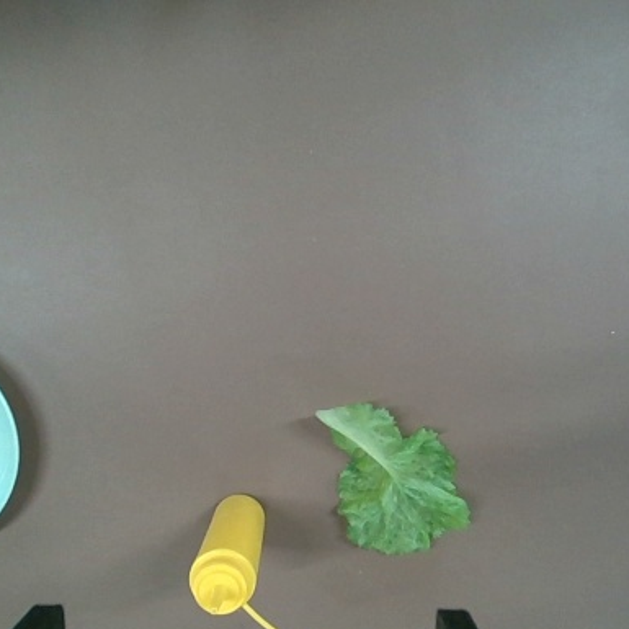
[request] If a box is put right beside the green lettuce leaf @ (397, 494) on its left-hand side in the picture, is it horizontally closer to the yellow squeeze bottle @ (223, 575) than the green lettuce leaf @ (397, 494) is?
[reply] Yes
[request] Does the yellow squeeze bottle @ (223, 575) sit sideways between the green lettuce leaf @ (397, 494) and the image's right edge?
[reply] No
